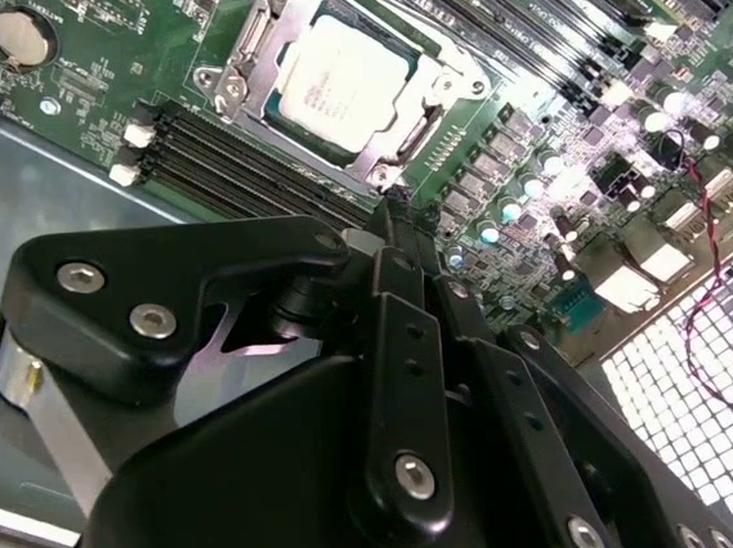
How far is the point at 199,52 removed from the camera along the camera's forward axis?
19.7cm

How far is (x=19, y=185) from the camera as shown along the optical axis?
7.76 inches

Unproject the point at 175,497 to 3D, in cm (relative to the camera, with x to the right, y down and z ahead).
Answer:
(-2.1, 2.4, 5.5)

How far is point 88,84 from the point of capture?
0.205 m

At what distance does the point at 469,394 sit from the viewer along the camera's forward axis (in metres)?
0.094

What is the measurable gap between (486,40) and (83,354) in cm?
17.8

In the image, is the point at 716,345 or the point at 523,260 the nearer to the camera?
the point at 716,345

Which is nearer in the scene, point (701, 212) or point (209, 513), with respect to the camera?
point (209, 513)

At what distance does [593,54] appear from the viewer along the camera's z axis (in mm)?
189

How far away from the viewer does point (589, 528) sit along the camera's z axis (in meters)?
0.068

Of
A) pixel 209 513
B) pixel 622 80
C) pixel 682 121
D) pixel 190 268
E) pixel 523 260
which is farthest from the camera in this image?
pixel 523 260

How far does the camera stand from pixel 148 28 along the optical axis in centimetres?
19.2

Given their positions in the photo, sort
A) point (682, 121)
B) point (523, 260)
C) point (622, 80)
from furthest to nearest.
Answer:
point (523, 260) > point (682, 121) > point (622, 80)

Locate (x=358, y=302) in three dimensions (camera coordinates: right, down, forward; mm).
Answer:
(-2, 6, 112)

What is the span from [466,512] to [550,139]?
0.179 meters

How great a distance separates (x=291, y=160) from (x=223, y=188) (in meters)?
0.034

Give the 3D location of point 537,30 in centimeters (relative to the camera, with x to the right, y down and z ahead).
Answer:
(6.4, -9.1, 18.7)

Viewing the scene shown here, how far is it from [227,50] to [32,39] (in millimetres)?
74

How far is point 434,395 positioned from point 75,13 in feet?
0.665

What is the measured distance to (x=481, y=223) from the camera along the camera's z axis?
0.775ft

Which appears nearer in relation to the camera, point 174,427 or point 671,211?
point 174,427

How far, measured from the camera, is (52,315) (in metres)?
0.066

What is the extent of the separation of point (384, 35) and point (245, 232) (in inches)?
4.79
